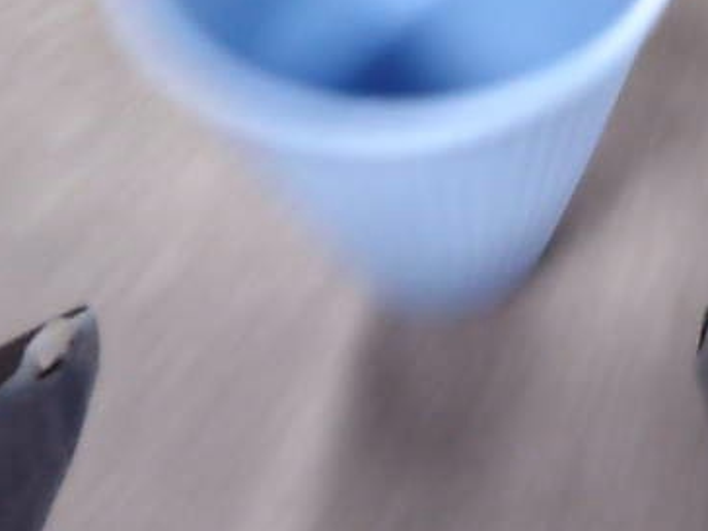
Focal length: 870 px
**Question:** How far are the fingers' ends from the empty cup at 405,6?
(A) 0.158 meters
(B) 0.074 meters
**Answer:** (B) 0.074 meters

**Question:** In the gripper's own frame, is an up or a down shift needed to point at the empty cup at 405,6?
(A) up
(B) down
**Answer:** (A) up

